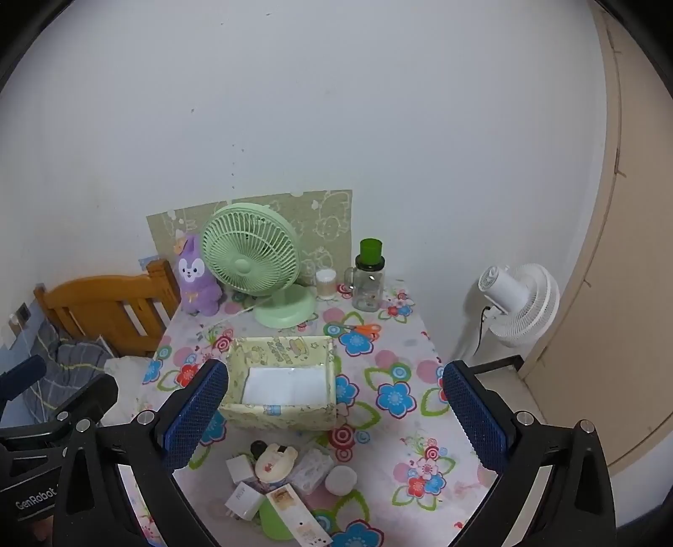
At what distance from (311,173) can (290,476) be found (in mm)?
650

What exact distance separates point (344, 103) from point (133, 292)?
0.866 metres

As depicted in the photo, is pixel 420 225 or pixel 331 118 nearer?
pixel 331 118

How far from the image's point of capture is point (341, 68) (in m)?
0.442

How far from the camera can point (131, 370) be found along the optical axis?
568 mm

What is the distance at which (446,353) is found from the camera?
1084mm

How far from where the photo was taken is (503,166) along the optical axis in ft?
1.981

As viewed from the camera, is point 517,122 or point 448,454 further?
point 517,122

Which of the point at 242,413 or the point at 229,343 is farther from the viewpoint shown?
the point at 229,343

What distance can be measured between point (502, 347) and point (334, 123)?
1.332 metres

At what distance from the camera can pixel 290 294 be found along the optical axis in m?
0.715

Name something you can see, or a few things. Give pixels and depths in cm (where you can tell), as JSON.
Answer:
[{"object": "pale yellow patterned box", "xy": [282, 383], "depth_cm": 49.8}, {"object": "long printed carton", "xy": [301, 518]}, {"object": "cream bear-shaped case", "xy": [276, 461], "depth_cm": 34.8}, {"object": "white round puck", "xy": [341, 480], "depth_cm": 33.0}]

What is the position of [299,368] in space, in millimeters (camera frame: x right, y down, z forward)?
(-73, 170, 525)

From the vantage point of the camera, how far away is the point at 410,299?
718mm

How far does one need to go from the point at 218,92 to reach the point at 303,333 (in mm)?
637

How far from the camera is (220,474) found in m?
0.338

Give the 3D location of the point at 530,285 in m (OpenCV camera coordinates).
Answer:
(0.624, -0.010, 0.654)

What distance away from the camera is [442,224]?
711 millimetres
